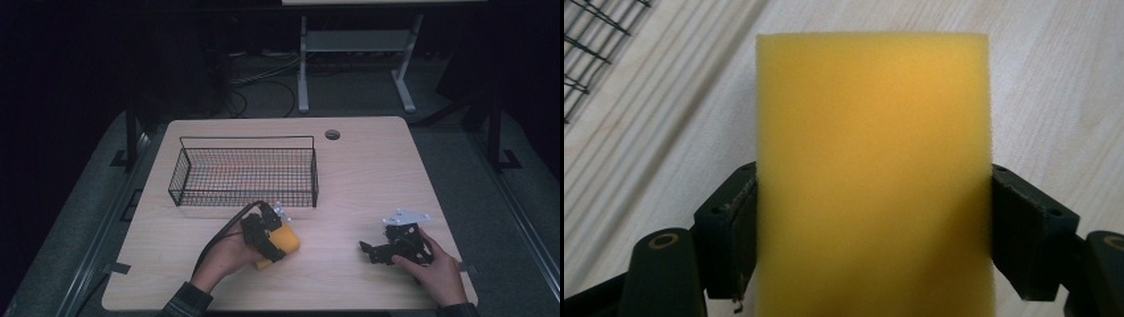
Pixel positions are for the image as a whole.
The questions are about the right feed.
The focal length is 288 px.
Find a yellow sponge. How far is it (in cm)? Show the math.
Position in the image: (872, 164)
Edge pixels: (757, 175), (990, 175)
Apparent span = 990 - 757 = 233 px
Physical span ≈ 6.6 cm
Depth = focal length × physical span / apparent span = 288 × 6.6 / 233 = 8.2 cm
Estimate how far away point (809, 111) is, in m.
0.075
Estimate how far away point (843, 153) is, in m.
0.076
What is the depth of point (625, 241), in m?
0.111
